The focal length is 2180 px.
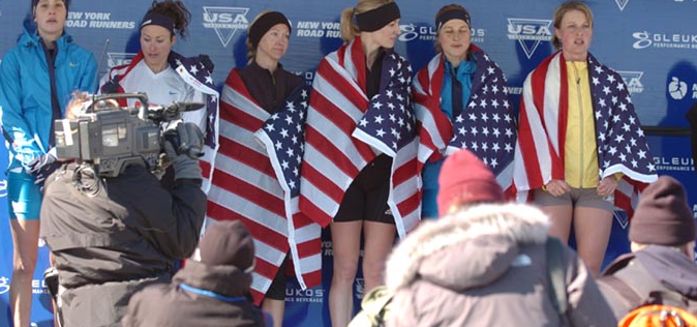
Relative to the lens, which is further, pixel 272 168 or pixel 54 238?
pixel 272 168

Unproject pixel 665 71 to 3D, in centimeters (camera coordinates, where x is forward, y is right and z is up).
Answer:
(1390, 202, 58)

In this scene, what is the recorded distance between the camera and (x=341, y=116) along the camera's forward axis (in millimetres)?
12580

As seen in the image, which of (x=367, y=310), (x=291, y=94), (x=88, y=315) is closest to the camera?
(x=367, y=310)

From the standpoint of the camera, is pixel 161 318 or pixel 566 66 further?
pixel 566 66

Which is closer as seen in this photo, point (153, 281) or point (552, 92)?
point (153, 281)

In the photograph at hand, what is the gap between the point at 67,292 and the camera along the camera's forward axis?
784cm

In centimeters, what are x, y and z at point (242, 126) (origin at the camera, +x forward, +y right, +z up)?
(1277, -62, 21)

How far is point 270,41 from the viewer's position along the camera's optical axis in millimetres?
12591

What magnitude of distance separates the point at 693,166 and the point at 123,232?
22.2ft

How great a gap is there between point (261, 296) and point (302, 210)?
0.57 meters

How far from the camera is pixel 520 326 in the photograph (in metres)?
5.65

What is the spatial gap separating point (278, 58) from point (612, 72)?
1976 mm

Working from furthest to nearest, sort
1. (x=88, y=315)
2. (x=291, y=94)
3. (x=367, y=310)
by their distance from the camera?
(x=291, y=94), (x=88, y=315), (x=367, y=310)

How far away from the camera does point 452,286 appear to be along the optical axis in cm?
571

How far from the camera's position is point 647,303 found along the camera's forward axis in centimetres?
672

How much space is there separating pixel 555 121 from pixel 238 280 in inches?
247

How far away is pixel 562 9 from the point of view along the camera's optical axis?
12.9 m

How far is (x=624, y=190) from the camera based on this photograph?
13184 millimetres

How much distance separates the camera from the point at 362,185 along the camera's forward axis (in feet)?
41.6

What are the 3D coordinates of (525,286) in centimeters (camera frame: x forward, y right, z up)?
(574, 47, -32)

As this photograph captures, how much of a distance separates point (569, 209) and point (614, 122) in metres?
0.58

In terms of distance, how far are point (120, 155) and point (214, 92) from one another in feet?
15.3
